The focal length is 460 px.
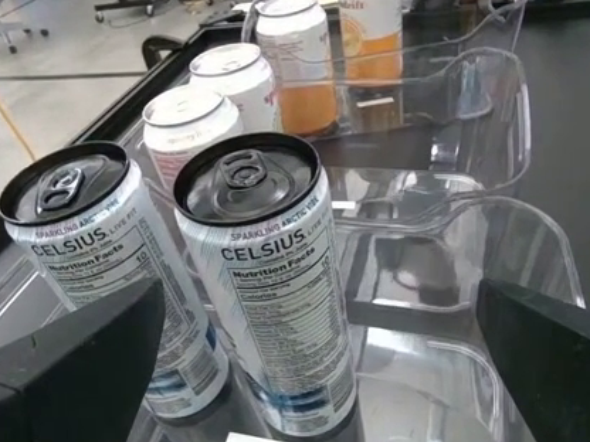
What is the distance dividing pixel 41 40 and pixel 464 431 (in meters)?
4.928

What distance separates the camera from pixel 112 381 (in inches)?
3.16

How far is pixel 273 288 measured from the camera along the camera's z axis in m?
0.164

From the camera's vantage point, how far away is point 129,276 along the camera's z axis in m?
0.186

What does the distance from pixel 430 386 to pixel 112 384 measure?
0.212 m

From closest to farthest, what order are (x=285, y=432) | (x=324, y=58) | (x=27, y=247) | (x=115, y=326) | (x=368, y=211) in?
1. (x=115, y=326)
2. (x=27, y=247)
3. (x=285, y=432)
4. (x=368, y=211)
5. (x=324, y=58)

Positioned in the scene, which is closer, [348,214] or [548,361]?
[548,361]

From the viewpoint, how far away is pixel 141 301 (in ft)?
0.299

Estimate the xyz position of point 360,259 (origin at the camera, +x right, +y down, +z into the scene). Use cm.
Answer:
(4.7, 2.8, 33.1)

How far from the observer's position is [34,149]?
2.589m

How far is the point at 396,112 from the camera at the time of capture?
1.551 ft

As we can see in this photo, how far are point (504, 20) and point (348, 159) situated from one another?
1.084 feet

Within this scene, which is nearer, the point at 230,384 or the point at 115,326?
the point at 115,326

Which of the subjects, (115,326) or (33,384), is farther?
(115,326)

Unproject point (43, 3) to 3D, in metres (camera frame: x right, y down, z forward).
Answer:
(-2.811, -2.430, 5.015)

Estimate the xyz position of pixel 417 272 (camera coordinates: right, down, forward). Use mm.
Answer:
(83, 35, 313)

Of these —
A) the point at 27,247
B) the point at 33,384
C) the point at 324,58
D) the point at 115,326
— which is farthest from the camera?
the point at 324,58

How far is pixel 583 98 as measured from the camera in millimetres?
442

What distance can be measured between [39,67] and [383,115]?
12.959ft

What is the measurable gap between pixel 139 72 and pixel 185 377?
3.255 meters

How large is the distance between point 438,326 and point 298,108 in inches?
9.63

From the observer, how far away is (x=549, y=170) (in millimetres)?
372

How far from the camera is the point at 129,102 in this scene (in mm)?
603
